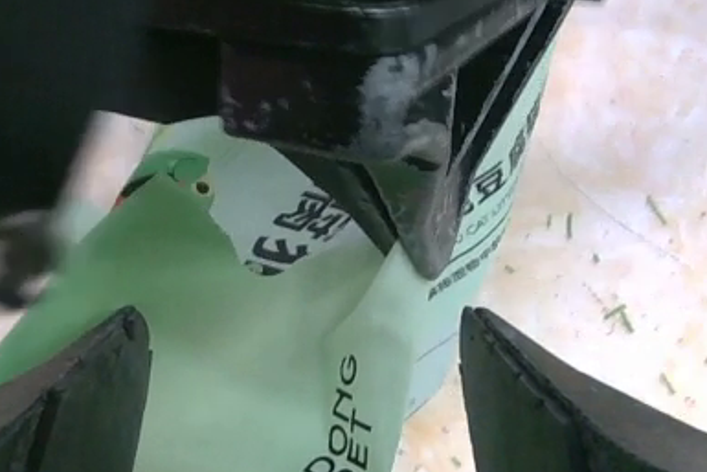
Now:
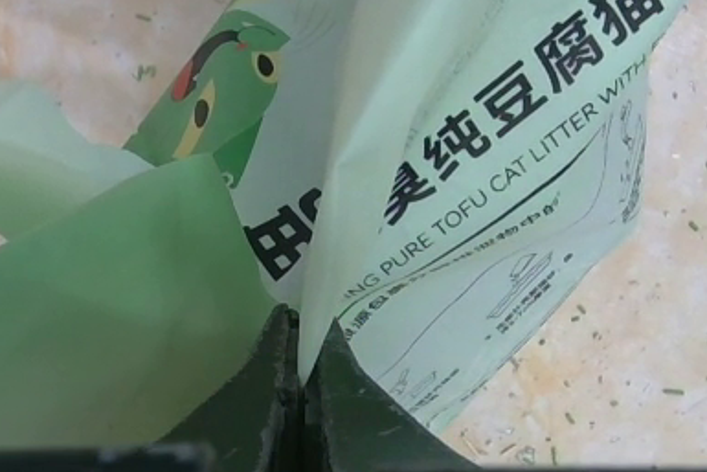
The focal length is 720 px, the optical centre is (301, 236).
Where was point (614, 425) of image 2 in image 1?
hidden
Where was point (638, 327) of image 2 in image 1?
hidden
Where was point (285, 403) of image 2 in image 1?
on the gripper
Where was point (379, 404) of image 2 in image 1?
on the gripper
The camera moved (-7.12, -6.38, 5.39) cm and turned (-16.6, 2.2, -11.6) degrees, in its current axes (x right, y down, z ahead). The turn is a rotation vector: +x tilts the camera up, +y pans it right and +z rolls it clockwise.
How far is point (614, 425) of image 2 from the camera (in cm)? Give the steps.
In image 1: hidden, so can't triangulate
Estimated depth ≈ 31.7 cm
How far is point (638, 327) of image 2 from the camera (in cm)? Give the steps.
In image 1: hidden, so can't triangulate
Estimated depth ≈ 31.1 cm
